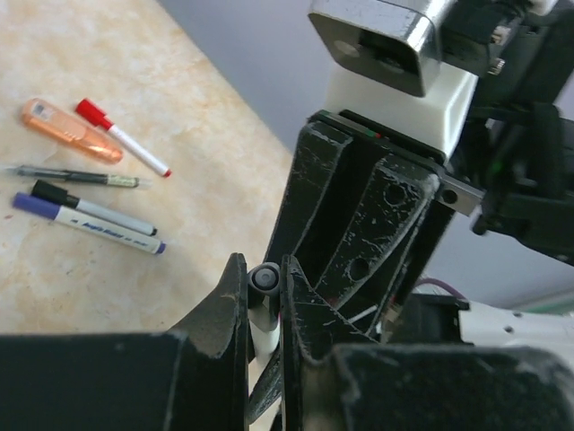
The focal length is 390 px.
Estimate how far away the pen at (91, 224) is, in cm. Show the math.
Actual size ≈ 12.2 cm
Endpoints: (15, 199), (164, 249)
Size in pixels = √((164 − 15)² + (249 − 199)²) = 157 px
Distance = focal length × actual size / size in pixels = 390 × 12.2 / 157 = 30.3 cm
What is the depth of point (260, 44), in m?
0.582
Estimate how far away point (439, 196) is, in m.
0.152
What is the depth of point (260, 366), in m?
0.166
